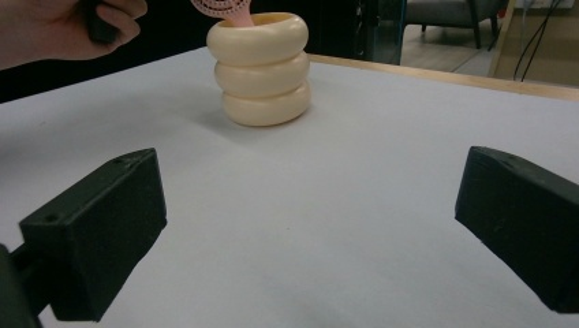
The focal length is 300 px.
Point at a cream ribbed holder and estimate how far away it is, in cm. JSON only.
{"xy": [262, 66], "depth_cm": 28.2}
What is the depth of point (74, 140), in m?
0.333
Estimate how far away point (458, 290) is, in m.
0.148
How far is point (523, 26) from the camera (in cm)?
117.5
